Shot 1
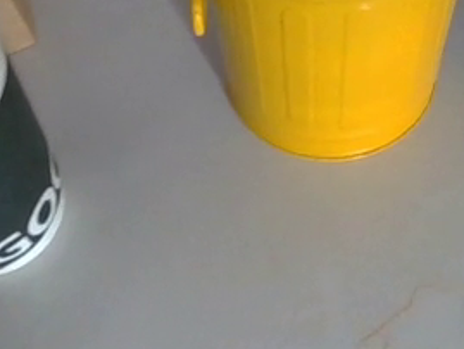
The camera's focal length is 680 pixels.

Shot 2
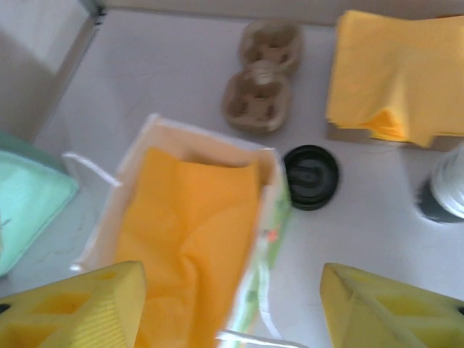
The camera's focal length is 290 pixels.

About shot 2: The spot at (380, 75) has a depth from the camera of 44 centimetres.
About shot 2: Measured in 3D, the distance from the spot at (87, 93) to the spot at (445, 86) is 67 centimetres.
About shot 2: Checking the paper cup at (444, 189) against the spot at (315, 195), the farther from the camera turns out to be the spot at (315, 195).
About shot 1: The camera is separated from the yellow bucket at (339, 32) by 21 centimetres.
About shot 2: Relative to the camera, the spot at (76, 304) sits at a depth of 7 centimetres.
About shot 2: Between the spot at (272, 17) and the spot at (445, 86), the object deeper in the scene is the spot at (272, 17).
